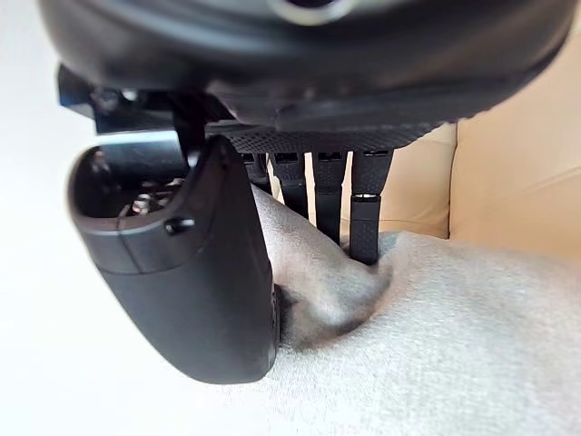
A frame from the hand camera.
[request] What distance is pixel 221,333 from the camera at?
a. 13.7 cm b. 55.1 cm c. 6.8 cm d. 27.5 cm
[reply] c
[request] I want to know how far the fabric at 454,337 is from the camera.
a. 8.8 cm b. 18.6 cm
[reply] a
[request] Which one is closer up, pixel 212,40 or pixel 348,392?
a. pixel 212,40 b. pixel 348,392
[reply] a
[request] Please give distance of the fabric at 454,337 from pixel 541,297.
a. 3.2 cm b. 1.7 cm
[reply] a
